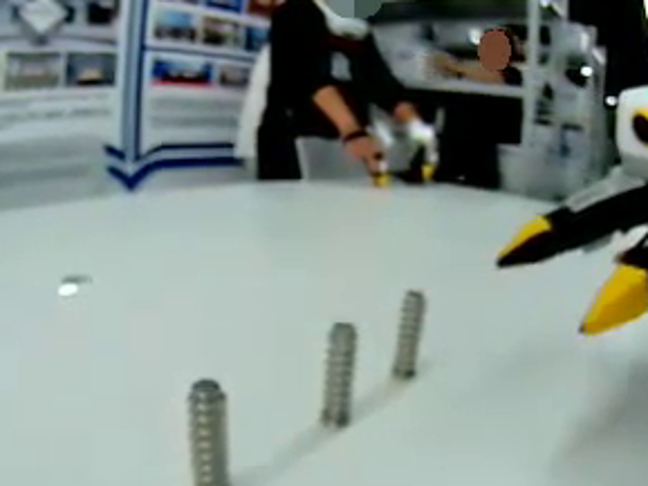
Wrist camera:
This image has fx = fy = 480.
Input: What's the distance to the spot at pixel (624, 384) from the camera position?
(1) 0.30 m
(2) 0.56 m
Output: 1
Input: What's the distance to the spot at pixel (241, 16) from the camera position?
(1) 1.29 m
(2) 2.43 m
Output: 2
Input: What's the distance to the spot at pixel (7, 92) from the camera position?
(1) 3.51 m
(2) 1.63 m
Output: 2
Input: What's the distance to the spot at pixel (25, 106) from the camera position?
(1) 3.61 m
(2) 1.71 m
(3) 0.80 m
(4) 7.66 m
Output: 2
Input: What's the distance to the spot at pixel (207, 106) from the camera position?
(1) 2.41 m
(2) 0.57 m
(3) 0.27 m
(4) 1.17 m
Output: 1
Input: What's the distance to the spot at pixel (167, 386) from the camera position?
(1) 0.27 m
(2) 0.14 m
Output: 1
